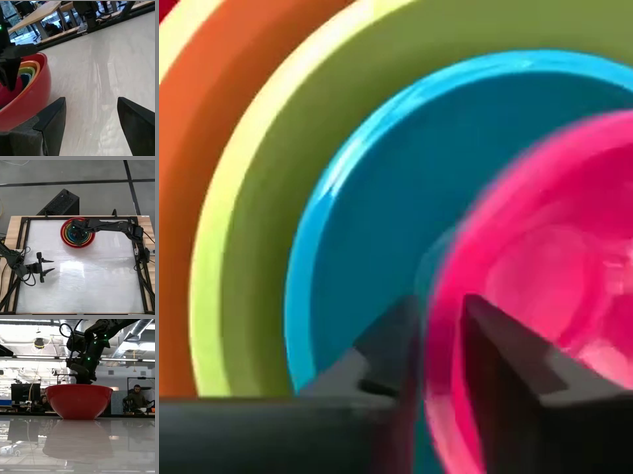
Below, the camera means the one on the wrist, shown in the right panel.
Prompt: Along the viewing direction, how far away is the pink bowl at 628,263?
A: 7.6 centimeters
B: 12.5 centimeters
Response: B

Prompt: How far is the surface at 596,337 from me, looking through this camera?
A: 1.8 centimeters
B: 6.6 centimeters
C: 3.4 centimeters
D: 12.5 centimeters
Response: D

Prompt: The surface at 285,171 is less than 5 centimeters from camera, true?
A: Yes
B: No
Response: B

